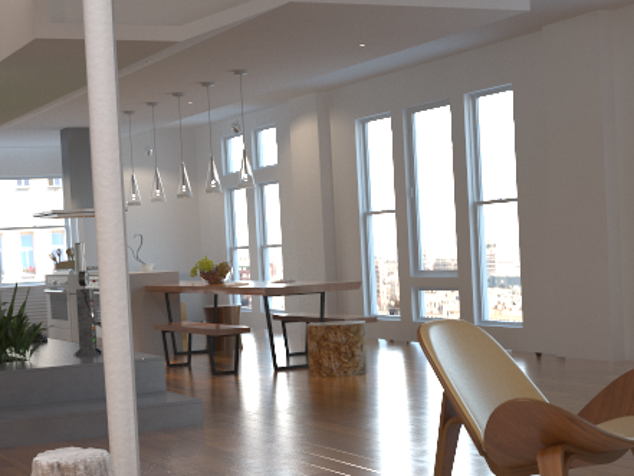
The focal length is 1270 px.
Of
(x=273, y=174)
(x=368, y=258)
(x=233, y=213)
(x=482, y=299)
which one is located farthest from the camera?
(x=233, y=213)

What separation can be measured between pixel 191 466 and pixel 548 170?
214 inches

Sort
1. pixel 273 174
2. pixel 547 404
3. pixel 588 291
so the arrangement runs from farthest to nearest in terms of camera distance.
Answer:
pixel 273 174 > pixel 588 291 > pixel 547 404

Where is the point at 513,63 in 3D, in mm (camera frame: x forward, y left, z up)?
(11140, -1693, 1495)

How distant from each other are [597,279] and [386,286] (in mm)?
3624

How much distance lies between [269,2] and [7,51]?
162 cm

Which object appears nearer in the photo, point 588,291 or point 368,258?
point 588,291

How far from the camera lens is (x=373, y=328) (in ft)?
44.3

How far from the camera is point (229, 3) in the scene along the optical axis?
25.8 feet

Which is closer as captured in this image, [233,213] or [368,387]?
[368,387]

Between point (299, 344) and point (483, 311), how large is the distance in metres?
2.24

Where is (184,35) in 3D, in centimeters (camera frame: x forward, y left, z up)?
(758, 79, 120)

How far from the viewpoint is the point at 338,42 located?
9623mm

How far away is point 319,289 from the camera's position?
1034 cm

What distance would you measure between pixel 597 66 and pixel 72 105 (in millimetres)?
5288

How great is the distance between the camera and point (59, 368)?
25.2 ft

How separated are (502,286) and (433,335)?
7.25 metres

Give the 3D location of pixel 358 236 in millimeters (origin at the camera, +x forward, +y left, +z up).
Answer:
(13696, -443, 12)

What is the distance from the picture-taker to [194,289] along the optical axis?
11.6 meters

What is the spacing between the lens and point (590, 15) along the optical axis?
10.0m

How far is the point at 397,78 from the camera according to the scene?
1285 cm

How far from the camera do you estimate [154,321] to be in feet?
41.9

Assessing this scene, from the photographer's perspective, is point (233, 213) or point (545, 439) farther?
point (233, 213)
